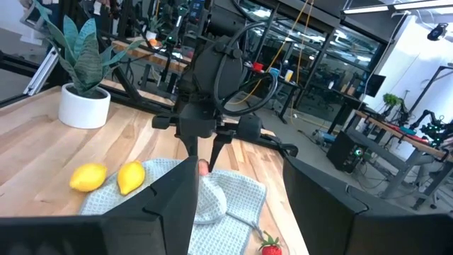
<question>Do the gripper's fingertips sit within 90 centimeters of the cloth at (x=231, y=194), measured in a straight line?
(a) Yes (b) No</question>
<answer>(a) Yes</answer>
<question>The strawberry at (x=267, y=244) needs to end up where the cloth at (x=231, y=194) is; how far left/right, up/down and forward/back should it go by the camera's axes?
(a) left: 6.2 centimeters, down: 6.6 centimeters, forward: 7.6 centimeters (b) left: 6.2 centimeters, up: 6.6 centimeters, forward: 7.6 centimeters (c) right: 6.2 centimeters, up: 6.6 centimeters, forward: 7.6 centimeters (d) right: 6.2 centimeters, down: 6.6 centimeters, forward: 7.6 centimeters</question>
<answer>(b) left: 6.2 centimeters, up: 6.6 centimeters, forward: 7.6 centimeters</answer>
